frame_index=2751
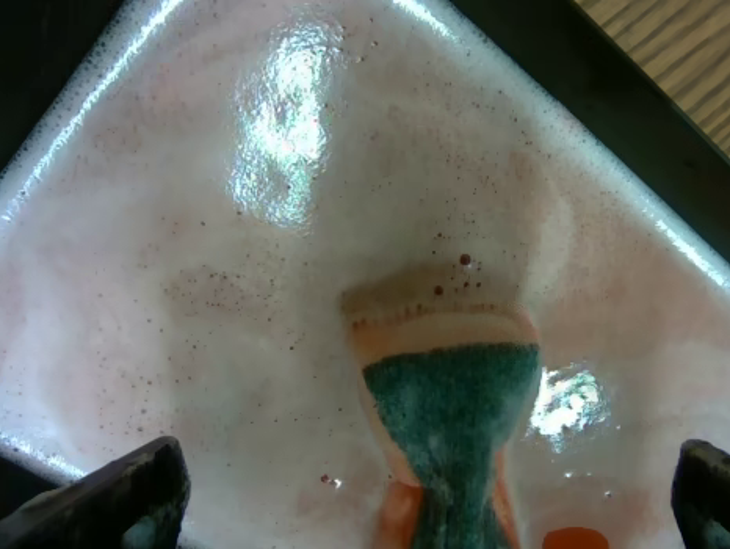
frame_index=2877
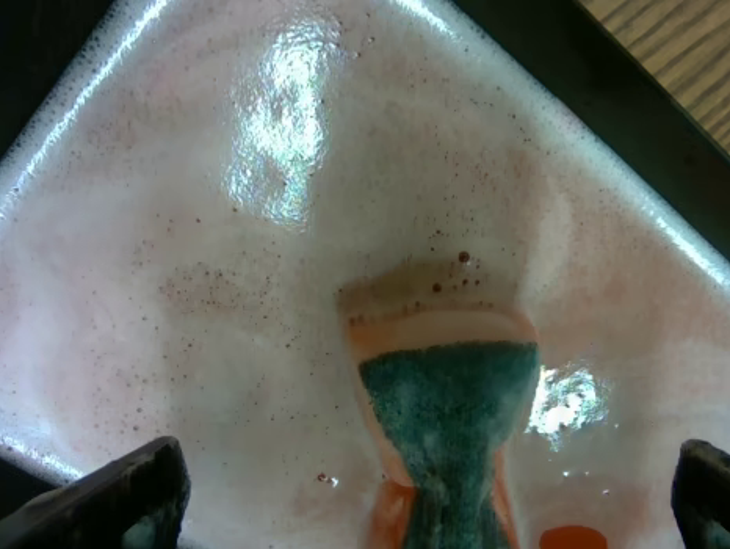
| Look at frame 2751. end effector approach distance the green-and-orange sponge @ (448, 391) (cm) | 3.0 |
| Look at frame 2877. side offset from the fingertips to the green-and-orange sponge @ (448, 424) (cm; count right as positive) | +0.5 |
